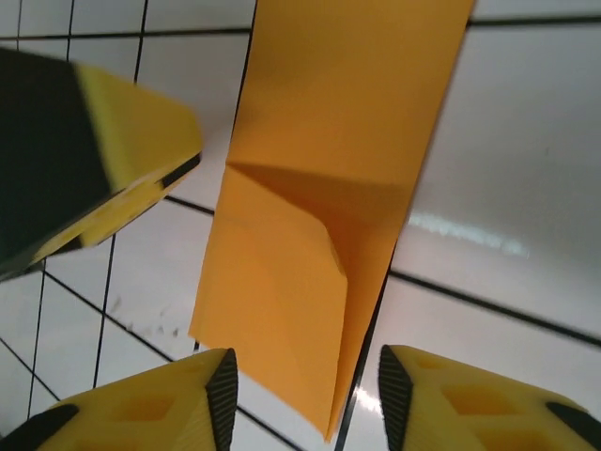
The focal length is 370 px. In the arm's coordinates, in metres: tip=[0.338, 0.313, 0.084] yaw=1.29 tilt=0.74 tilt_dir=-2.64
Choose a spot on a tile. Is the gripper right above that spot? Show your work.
Tile: at (503, 227)
Going straight down, the gripper lands at: (402, 316)
Offset right in the picture ≈ 0.039 m
Offset up in the picture ≈ 0.035 m
Picture right, in the arm's axes = (cos(yaw), sin(yaw)) = (cos(1.29), sin(1.29)) = (0.277, 0.961)
Picture up, in the arm's axes = (-sin(yaw), cos(yaw)) = (-0.961, 0.277)
Move = offset right * picture right + offset up * picture up = 0.039 * (0.277, 0.961) + 0.035 * (-0.961, 0.277) = (-0.023, 0.047) m
Goal = tip + move = (0.338, 0.313) + (-0.023, 0.047) = (0.315, 0.360) m
Length of the move = sqrt((-0.023)^2 + 0.047^2) = 0.052 m
Lined up (within 0.02 m)? 0.052 >= 0.02, so no
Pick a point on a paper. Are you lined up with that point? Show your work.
Paper: at (347, 79)
Going straight down, the gripper lands at: (402, 316)
Offset right in the picture ≈ -0.020 m
Offset up in the picture ≈ 0.103 m
Picture right, in the arm's axes = (cos(yaw), sin(yaw)) = (cos(1.29), sin(1.29)) = (0.277, 0.961)
Picture up, in the arm's axes = (-sin(yaw), cos(yaw)) = (-0.961, 0.277)
Move = offset right * picture right + offset up * picture up = -0.020 * (0.277, 0.961) + 0.103 * (-0.961, 0.277) = (-0.105, 0.009) m
Goal = tip + move = (0.338, 0.313) + (-0.105, 0.009) = (0.233, 0.322) m
Length of the move = sqrt((-0.105)^2 + 0.009^2) = 0.105 m
Lined up (within 0.02 m)? 0.105 >= 0.02, so no
